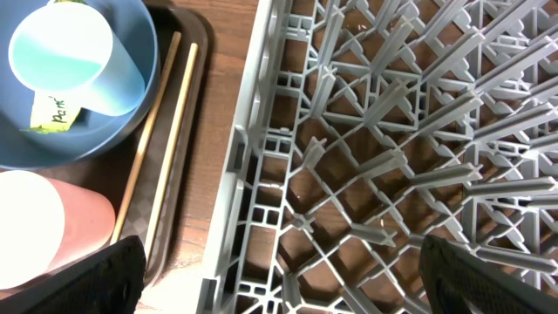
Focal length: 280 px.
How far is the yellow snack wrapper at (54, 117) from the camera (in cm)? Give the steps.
True size: about 4.3 cm
Opposite edges: (31, 111), (72, 122)
Size in pixels = sqrt((72 - 31)^2 + (122 - 111)^2) = 42 px
Distance = focal length * true size / size in pixels = 280 * 4.3 / 42 = 28.7 cm
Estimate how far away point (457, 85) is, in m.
0.284
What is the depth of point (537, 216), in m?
0.255
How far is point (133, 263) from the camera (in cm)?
8.9
